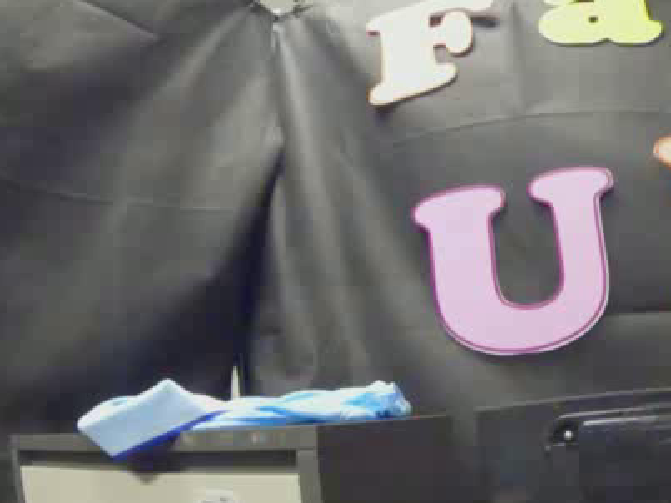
- Straight-line distance, the spot at (372,110) to the spot at (460,120) in mm? A rough figure will do. Tell me briefly.
- Just about 173 mm.
- How far apart, point to point, are the spot at (107,134) and the spot at (373,229) in mm? A rough figure will do. Tell me briefly.
- Looks like 464 mm.
- which is nearer, the spot at (372,110) or the spot at (129,313)
Answer in a sentence.
- That would be the spot at (129,313).
- Under 500 mm from the camera, the spot at (460,120)? Write 1 for yes and 0 for no.
- 0
- What's the distance to the spot at (107,134) from the camera position in mm? A rough figure will do. Tell me briefly.
- Roughly 758 mm from the viewpoint.
